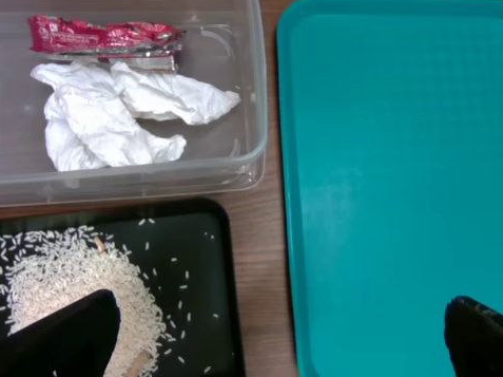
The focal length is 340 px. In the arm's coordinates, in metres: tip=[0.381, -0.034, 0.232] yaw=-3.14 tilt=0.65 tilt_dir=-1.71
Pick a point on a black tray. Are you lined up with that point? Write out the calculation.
Black tray: pixel (188, 236)
Where the gripper would land if it went straight down: (254, 268)
Offset right in the image ≈ -0.063 m
Offset up in the image ≈ 0.029 m
Image right, in the arm's axes = (cos(yaw), sin(yaw)) = (cos(-3.14), sin(-3.14)) = (-1.000, -0.002)
Image up, in the arm's axes = (-sin(yaw), cos(yaw)) = (0.002, -1.000)
Move = offset right * image right + offset up * image up = -0.063 * (-1.000, -0.002) + 0.029 * (0.002, -1.000) = (0.063, -0.029) m
Goal = tip + move = (0.381, -0.034) + (0.063, -0.029) = (0.444, -0.063) m
Distance to move = sqrt(0.063^2 + (-0.029)^2) = 0.069 m
Lined up (within 0.02 m)? 0.069 >= 0.02, so no
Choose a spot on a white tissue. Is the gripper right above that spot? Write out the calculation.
White tissue: pixel (163, 96)
Where the gripper would land if it went straight down: (254, 268)
Offset right in the image ≈ -0.085 m
Offset up in the image ≈ 0.146 m
Image right, in the arm's axes = (cos(yaw), sin(yaw)) = (cos(-3.14), sin(-3.14)) = (-1.000, -0.002)
Image up, in the arm's axes = (-sin(yaw), cos(yaw)) = (0.002, -1.000)
Move = offset right * image right + offset up * image up = -0.085 * (-1.000, -0.002) + 0.146 * (0.002, -1.000) = (0.085, -0.146) m
Goal = tip + move = (0.381, -0.034) + (0.085, -0.146) = (0.466, -0.180) m
Distance to move = sqrt(0.085^2 + (-0.146)^2) = 0.169 m
Lined up (within 0.02 m)? 0.169 >= 0.02, so no
